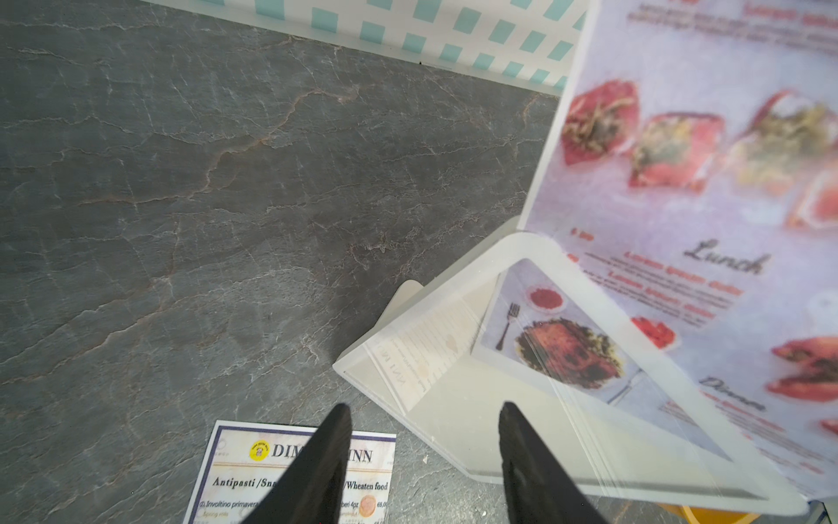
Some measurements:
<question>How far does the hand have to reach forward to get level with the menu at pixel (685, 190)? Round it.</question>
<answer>Still 1 inch.</answer>
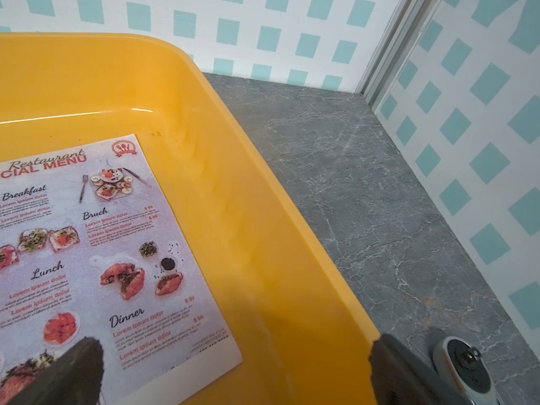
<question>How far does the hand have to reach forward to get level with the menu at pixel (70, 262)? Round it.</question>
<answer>Still 3 inches.</answer>
